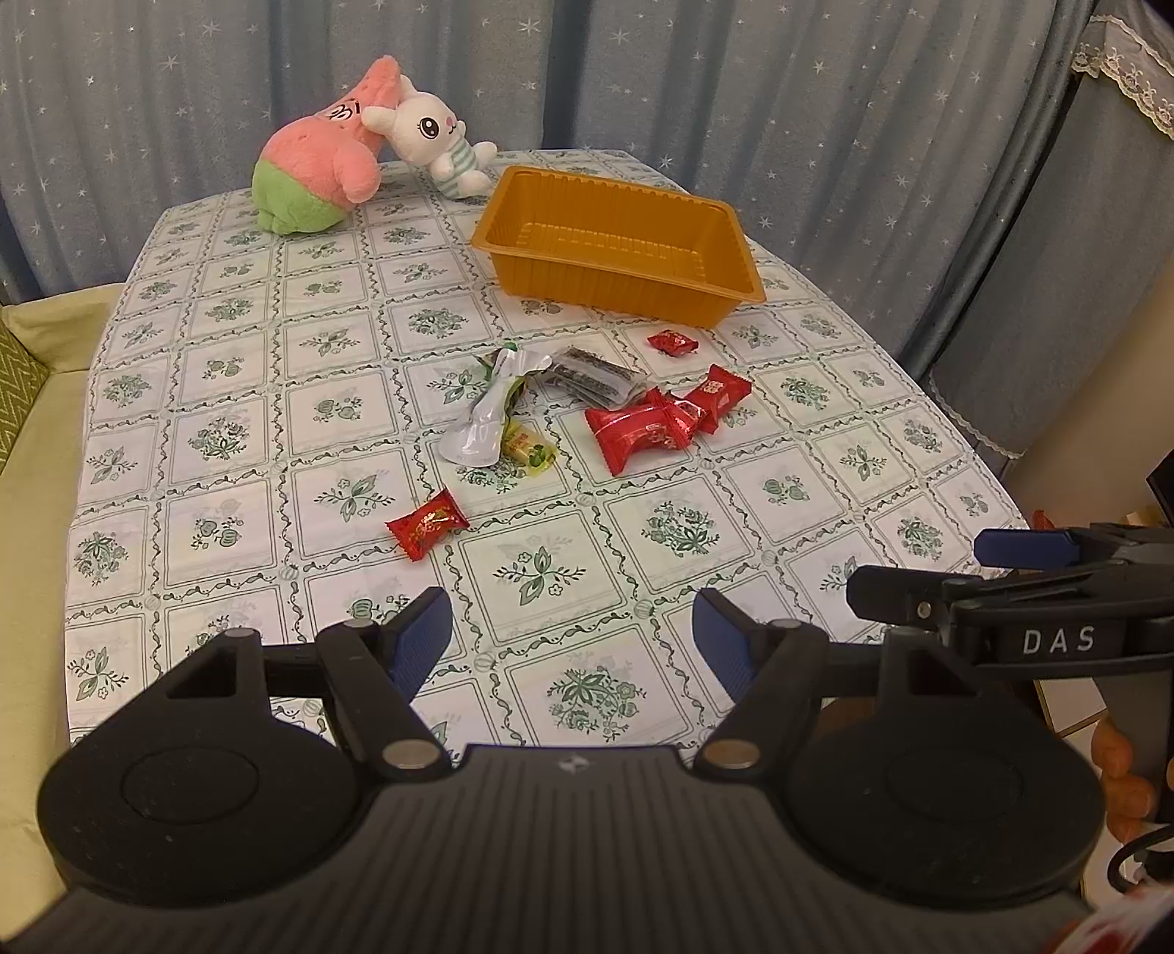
Q: Which way must the silver-green wrapper @ (489, 419) move to reach the small red candy @ (673, 342), left or right?
A: right
Q: In image coordinates, is the yellow sweet @ (530, 450) located right or left of the pink star @ (323, 162)?
A: right
Q: Where the empty orange tray @ (723, 243) is the reference, is the silver-green wrapper @ (489, 419) right or left of it in the photo?
A: left
Q: Where the white rabbit @ (437, 136) currently is, that's where the yellow sweet @ (530, 450) should go; what's the move in the camera's left/right, up/down and forward/back directions?
A: left: 13.5 cm, up: 38.9 cm, forward: 18.3 cm
